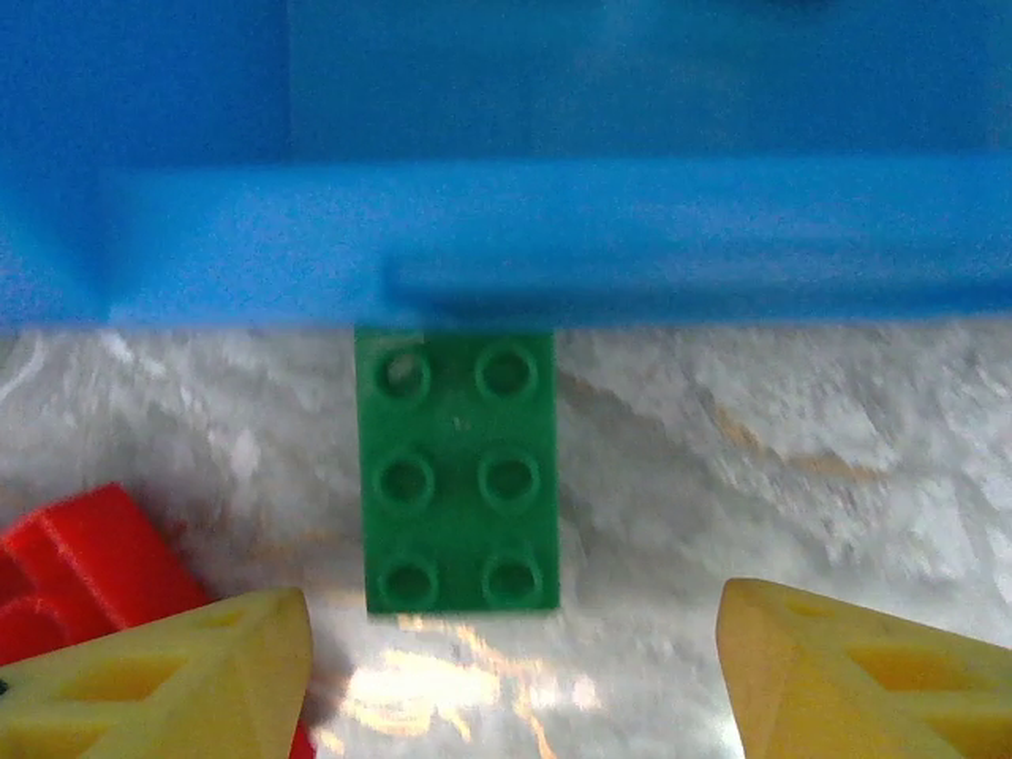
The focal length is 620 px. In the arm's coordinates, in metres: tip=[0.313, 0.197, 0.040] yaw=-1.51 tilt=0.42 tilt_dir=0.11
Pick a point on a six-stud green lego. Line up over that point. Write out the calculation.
Six-stud green lego: pixel (459, 470)
Where the gripper would land: (515, 605)
Gap right in the picture ≈ -0.008 m
Gap up in the picture ≈ 0.022 m
Picture right, in the arm's axes = (cos(yaw), sin(yaw)) = (cos(-1.51), sin(-1.51)) = (0.061, -0.998)
Picture up, in the arm's axes = (-sin(yaw), cos(yaw)) = (0.998, 0.061)
Move = gap right · picture right + gap up · picture up = -0.008 · (0.061, -0.998) + 0.022 · (0.998, 0.061) = (0.021, 0.009) m
Target = tip + move = (0.313, 0.197) + (0.021, 0.009) = (0.334, 0.206) m
Length of the move = √(0.021² + 0.009²) = 0.023 m
Already lined up (within 0.02 m)? 0.023 ≥ 0.02, so no
